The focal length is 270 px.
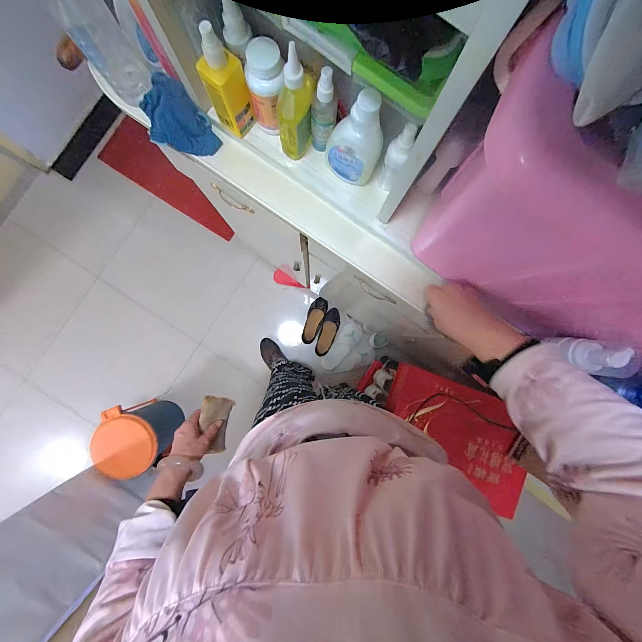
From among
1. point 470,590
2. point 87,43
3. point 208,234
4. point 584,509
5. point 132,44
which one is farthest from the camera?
point 208,234

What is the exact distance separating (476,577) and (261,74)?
568mm

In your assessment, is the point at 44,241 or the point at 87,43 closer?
the point at 87,43

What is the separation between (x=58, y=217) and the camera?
1.359m

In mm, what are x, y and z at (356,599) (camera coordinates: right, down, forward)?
(20, 157, 153)

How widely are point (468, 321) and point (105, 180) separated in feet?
5.871

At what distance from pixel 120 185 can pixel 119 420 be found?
1.158 meters

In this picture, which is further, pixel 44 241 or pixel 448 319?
pixel 44 241

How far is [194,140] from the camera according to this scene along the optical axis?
473 mm

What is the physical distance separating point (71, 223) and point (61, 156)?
305 millimetres

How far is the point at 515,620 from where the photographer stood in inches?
5.41

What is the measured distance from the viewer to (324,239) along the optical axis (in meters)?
0.492

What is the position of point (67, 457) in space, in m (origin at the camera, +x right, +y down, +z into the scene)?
(-1.451, 0.783, 1.558)

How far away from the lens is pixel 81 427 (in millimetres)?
1620

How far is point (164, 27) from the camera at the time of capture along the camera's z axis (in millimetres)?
344

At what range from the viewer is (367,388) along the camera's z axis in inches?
48.43

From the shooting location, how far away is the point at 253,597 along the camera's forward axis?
6.71 inches

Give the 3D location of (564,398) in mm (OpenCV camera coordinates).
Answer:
(257, 82, 287)

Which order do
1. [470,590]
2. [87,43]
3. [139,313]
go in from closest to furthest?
1. [470,590]
2. [87,43]
3. [139,313]

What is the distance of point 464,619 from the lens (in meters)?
0.138

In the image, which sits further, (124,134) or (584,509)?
(124,134)

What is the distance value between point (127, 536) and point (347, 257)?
533 millimetres

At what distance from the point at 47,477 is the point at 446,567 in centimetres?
218.8
